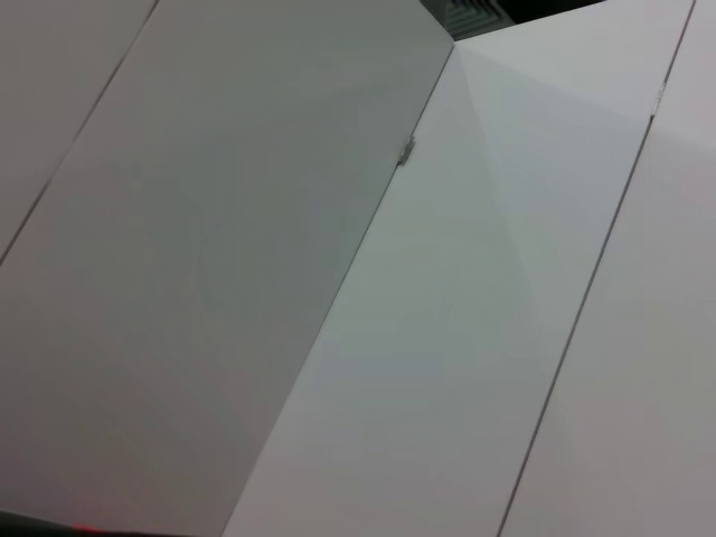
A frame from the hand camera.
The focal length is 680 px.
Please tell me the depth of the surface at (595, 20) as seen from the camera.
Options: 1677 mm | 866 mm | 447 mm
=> 866 mm
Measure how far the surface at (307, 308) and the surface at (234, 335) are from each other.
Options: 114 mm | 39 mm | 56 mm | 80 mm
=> 114 mm
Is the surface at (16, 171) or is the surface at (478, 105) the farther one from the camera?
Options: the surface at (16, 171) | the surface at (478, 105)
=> the surface at (478, 105)
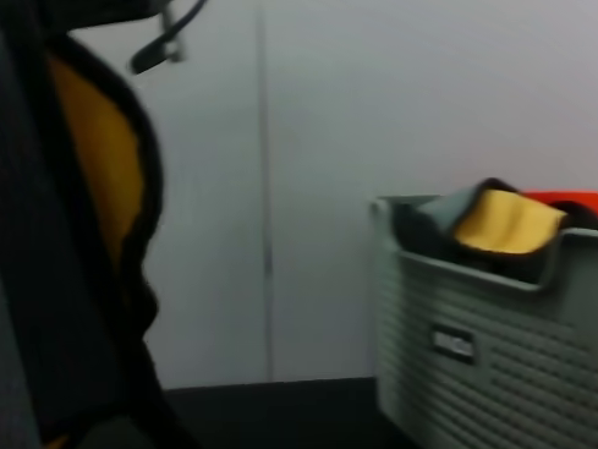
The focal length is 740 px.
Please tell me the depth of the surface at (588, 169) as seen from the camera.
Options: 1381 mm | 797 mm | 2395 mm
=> 797 mm
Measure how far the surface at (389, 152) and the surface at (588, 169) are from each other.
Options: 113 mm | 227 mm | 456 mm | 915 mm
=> 227 mm
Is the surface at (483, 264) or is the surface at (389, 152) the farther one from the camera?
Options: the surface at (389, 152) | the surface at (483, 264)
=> the surface at (389, 152)
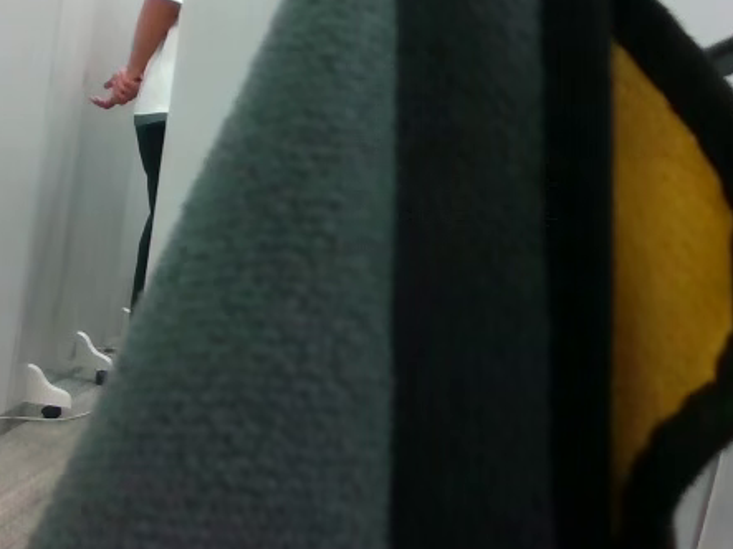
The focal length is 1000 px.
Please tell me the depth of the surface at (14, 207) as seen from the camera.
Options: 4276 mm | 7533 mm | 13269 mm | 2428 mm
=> 2428 mm
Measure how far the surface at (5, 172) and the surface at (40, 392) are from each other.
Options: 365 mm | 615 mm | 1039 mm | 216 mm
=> 615 mm
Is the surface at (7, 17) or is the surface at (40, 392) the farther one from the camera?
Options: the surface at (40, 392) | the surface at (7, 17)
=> the surface at (40, 392)
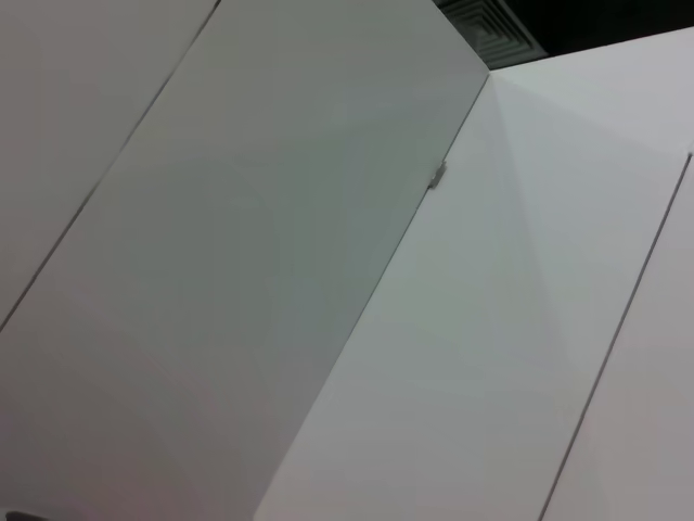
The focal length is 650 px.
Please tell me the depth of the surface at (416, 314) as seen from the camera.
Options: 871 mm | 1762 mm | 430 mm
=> 871 mm
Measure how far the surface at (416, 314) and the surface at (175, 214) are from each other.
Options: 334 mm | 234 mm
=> 334 mm
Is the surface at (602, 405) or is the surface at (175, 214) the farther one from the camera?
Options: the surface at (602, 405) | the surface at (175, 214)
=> the surface at (175, 214)
